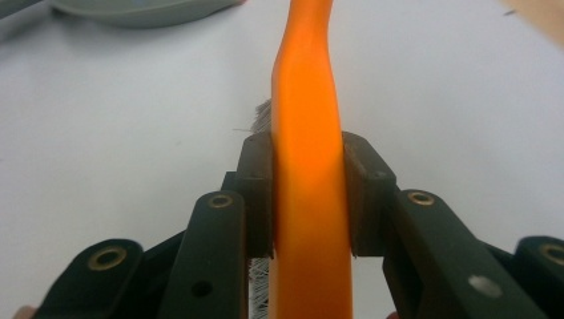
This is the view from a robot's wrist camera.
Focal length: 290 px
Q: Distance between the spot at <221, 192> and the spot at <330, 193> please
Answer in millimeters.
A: Roughly 32 mm.
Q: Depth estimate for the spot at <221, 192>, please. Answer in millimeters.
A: Roughly 78 mm.
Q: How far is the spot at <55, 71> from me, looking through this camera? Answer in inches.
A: Roughly 9.5 in.
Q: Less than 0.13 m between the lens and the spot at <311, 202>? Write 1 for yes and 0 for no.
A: 1
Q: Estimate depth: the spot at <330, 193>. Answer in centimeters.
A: Roughly 8.6 cm.
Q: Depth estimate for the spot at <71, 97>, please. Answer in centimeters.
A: Roughly 23.0 cm.
